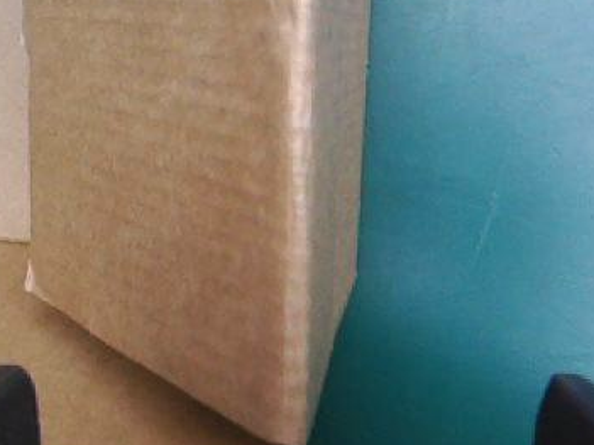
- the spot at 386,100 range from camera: 23.0 cm
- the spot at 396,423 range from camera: 24.5 cm
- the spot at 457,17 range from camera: 22.3 cm
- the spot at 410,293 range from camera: 23.8 cm
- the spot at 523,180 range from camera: 22.7 cm
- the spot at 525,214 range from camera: 22.8 cm
